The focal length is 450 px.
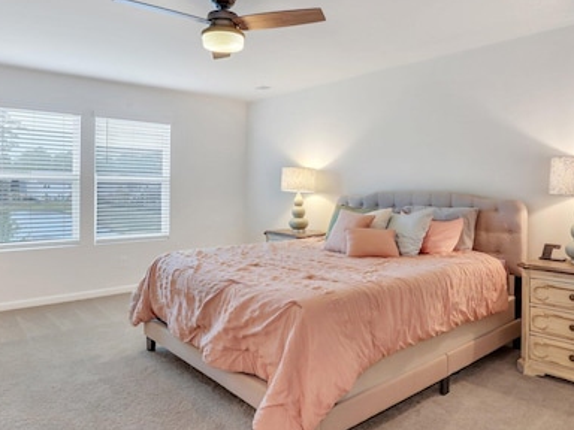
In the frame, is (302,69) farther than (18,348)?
Yes

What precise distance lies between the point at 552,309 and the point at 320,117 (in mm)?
3325

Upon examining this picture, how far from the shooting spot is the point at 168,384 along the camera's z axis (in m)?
3.12

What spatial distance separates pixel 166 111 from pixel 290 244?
8.87 ft

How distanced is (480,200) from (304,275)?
74.3 inches

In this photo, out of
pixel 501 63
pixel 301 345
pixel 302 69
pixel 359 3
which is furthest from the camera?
pixel 302 69

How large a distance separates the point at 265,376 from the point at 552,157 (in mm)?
2734

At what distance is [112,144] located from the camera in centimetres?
551

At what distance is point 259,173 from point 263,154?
0.96 feet

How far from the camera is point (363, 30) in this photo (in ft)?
11.2

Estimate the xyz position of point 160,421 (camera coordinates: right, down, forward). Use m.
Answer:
(-0.69, 1.14, 2.67)

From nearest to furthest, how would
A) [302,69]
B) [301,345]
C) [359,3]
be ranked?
1. [301,345]
2. [359,3]
3. [302,69]

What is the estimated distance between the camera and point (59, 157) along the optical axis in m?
5.17

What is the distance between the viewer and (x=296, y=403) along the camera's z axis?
2107 millimetres

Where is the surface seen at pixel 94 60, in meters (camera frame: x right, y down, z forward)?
(-1.86, -1.52, 4.42)

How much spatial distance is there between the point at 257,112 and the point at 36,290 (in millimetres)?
3443

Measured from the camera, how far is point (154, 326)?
358cm

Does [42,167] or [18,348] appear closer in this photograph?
[18,348]

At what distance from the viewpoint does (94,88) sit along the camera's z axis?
17.3ft

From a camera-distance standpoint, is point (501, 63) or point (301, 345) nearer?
point (301, 345)

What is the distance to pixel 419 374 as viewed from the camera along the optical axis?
8.90 ft

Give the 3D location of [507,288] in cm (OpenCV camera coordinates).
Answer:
(172, 57, 348)

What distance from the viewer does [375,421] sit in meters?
2.60
